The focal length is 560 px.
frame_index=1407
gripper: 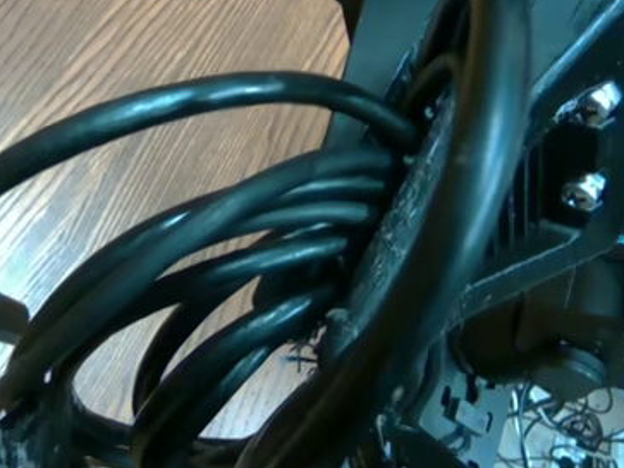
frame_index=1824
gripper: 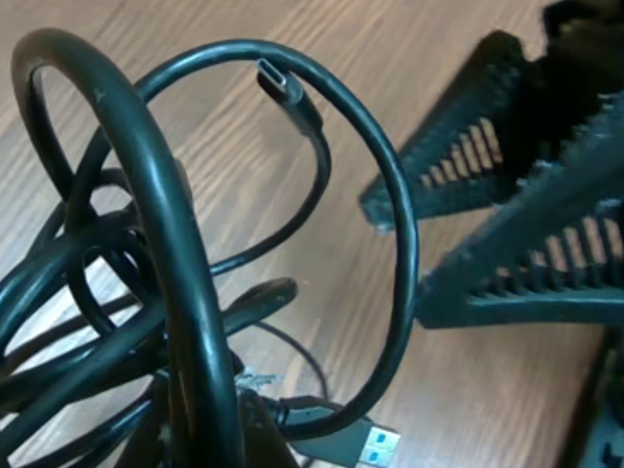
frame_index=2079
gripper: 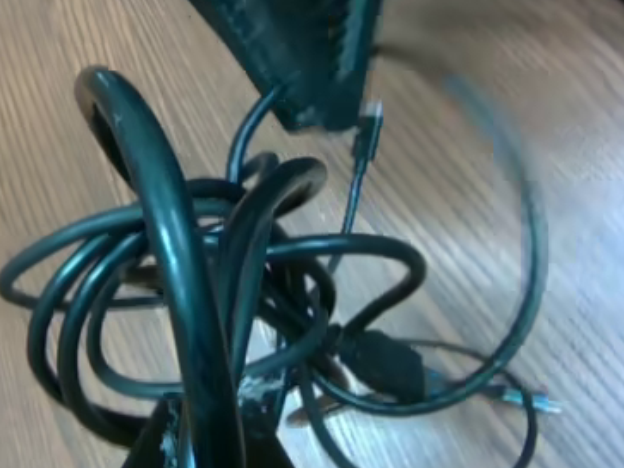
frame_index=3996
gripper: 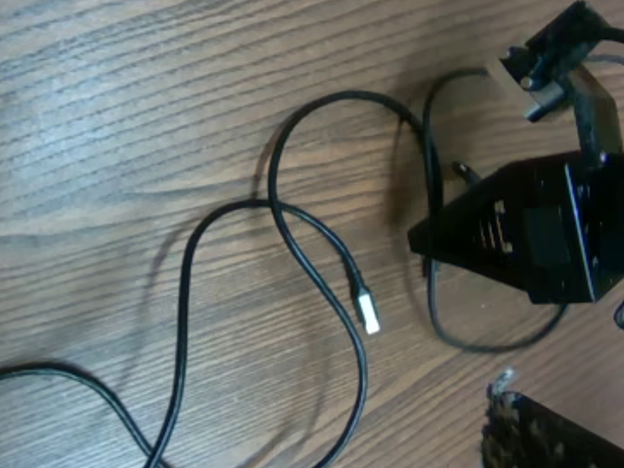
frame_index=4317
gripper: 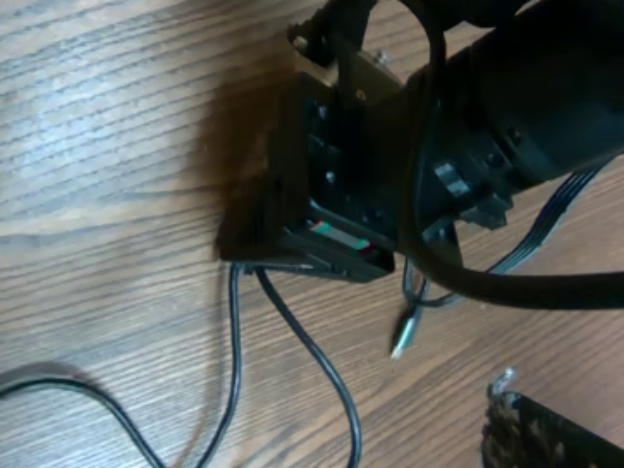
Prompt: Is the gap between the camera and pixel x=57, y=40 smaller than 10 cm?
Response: Nope

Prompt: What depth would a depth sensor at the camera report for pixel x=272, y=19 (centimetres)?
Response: The camera is 31.3 cm from pixel x=272, y=19.

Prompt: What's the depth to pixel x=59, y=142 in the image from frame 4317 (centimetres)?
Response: Around 25.9 cm.

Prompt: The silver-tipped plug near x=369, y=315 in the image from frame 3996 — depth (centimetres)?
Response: It's about 36.4 cm away.

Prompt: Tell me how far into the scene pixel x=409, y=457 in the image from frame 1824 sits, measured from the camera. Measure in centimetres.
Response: Close to 41.2 cm.

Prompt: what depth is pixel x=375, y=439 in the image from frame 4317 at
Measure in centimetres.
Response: Roughly 38.6 cm from the viewpoint.

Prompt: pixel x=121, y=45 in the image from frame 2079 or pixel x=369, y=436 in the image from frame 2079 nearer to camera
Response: The closer one is pixel x=369, y=436 in the image from frame 2079.

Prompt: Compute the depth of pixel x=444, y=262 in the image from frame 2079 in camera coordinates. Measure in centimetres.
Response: Roughly 36.2 cm.

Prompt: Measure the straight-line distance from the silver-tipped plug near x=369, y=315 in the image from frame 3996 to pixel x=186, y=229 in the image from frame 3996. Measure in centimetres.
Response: Around 13.2 cm, point to point.

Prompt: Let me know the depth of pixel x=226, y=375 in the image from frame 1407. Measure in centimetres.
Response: That's 8.8 cm.

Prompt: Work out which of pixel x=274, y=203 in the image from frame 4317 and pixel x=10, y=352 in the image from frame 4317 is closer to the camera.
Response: Should be pixel x=274, y=203 in the image from frame 4317.

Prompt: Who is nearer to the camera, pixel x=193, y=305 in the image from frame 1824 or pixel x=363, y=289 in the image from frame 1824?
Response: That's pixel x=193, y=305 in the image from frame 1824.

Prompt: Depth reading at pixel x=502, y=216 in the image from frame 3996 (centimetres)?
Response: Pixel x=502, y=216 in the image from frame 3996 sits about 31.1 cm away.

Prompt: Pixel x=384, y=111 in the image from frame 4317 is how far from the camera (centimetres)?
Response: Estimated at 22.5 cm.

